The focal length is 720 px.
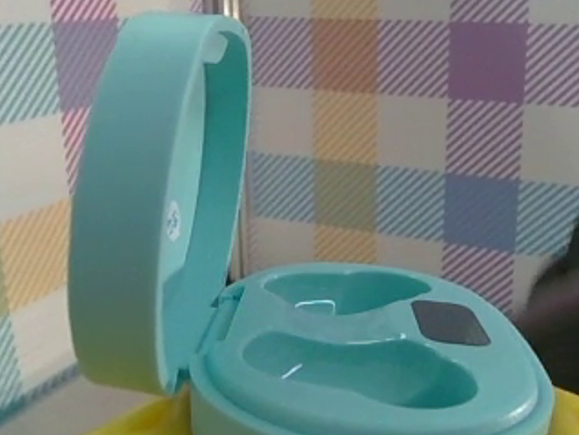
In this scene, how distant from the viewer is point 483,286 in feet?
2.785

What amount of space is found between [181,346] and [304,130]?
837mm

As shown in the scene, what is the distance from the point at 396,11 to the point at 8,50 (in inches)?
16.21

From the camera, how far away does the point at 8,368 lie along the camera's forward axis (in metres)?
0.713

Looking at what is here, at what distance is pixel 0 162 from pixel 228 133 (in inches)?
24.46

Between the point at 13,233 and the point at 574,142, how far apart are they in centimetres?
57.6

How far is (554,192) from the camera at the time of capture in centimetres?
77.5

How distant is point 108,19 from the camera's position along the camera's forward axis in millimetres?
760

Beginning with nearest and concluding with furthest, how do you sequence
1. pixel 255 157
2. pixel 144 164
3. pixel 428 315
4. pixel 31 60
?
pixel 144 164 < pixel 428 315 < pixel 31 60 < pixel 255 157

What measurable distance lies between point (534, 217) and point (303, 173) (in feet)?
0.982

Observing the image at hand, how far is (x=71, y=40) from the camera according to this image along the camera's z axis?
2.372 feet

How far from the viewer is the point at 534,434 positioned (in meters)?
0.066

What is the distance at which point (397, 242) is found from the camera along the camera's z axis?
89.0cm

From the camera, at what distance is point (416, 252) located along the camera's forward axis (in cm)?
88.1

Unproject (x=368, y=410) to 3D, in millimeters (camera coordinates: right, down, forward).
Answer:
(7, 17, 65)

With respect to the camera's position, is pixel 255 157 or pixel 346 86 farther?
pixel 255 157

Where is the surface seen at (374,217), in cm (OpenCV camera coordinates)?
(10.8, 0.0, 89.7)

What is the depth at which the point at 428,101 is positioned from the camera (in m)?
0.818

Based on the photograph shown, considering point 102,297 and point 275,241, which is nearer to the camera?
point 102,297

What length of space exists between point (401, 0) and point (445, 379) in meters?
0.779

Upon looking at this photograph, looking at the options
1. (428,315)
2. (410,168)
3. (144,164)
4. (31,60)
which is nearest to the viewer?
(144,164)

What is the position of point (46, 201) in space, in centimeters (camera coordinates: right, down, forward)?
(-23.5, -1.7, 72.5)

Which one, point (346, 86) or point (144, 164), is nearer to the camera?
point (144, 164)
